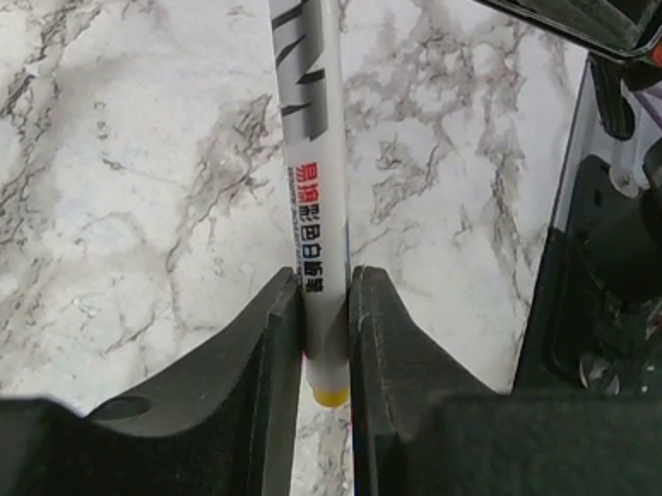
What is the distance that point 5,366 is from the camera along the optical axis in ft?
0.905

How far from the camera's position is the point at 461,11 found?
0.538 m

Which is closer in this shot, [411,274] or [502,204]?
[411,274]

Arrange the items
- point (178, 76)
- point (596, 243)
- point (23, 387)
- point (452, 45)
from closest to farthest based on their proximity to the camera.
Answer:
point (23, 387), point (178, 76), point (596, 243), point (452, 45)

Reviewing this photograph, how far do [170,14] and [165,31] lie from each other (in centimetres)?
1.6

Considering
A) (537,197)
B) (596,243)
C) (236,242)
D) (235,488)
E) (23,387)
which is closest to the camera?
(235,488)

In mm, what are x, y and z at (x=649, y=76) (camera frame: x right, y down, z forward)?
(121, -65, 244)

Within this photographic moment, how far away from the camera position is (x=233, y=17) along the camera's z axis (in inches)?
16.49

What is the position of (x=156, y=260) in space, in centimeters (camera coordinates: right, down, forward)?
(-8.2, 0.6, 32.3)

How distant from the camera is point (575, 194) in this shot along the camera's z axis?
1.578 feet

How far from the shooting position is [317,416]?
1.065 feet

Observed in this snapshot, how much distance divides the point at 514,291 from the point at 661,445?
397mm

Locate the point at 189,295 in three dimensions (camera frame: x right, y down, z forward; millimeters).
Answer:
(-67, 22, 323)

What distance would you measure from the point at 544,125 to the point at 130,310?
0.353m

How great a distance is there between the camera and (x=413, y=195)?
16.42 inches

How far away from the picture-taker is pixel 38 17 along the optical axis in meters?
0.355

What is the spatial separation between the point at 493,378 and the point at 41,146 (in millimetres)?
266

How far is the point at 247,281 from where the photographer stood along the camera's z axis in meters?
0.340

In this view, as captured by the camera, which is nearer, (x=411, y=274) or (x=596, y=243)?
(x=411, y=274)

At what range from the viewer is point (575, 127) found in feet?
1.739

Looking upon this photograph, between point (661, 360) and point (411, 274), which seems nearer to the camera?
point (411, 274)

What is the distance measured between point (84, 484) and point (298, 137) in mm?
75

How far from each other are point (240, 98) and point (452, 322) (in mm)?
179
